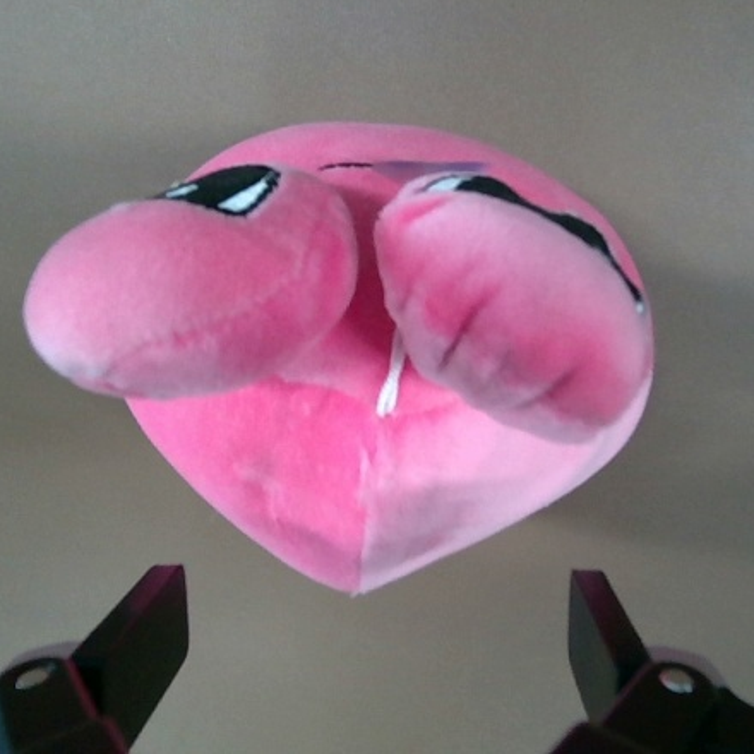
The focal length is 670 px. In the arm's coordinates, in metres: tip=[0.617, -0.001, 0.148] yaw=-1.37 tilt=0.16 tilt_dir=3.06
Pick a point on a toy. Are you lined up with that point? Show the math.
Toy: at (374, 333)
Spot straight below the gripper: (388, 566)
Gap right in the picture ≈ 0.000 m
Gap up in the picture ≈ 0.067 m
Picture right, in the arm's axes = (cos(yaw), sin(yaw)) = (cos(-1.37), sin(-1.37)) = (0.199, -0.980)
Picture up, in the arm's axes = (-sin(yaw), cos(yaw)) = (0.980, 0.199)
Move = gap right × picture right + gap up × picture up = 0.000 × (0.199, -0.980) + 0.067 × (0.980, 0.199) = (0.066, 0.013) m
Goal = tip + move = (0.617, -0.001) + (0.066, 0.013) = (0.683, 0.012) m
Distance to move = √(0.066² + 0.013²) = 0.067 m
Lined up (within 0.02 m)? 0.067 ≥ 0.02, so no
